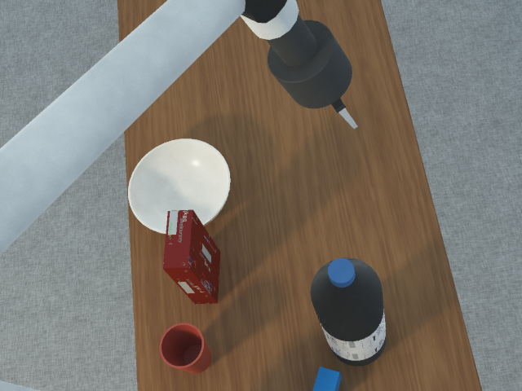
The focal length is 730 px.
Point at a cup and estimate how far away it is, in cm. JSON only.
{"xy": [185, 349], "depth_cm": 113.5}
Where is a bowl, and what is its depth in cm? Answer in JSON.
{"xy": [179, 182], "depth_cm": 126.8}
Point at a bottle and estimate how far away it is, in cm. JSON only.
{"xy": [350, 310], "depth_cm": 86.3}
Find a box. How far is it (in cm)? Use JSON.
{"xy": [192, 257], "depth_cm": 102.9}
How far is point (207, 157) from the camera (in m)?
1.250
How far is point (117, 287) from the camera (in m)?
2.202
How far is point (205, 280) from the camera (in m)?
1.094
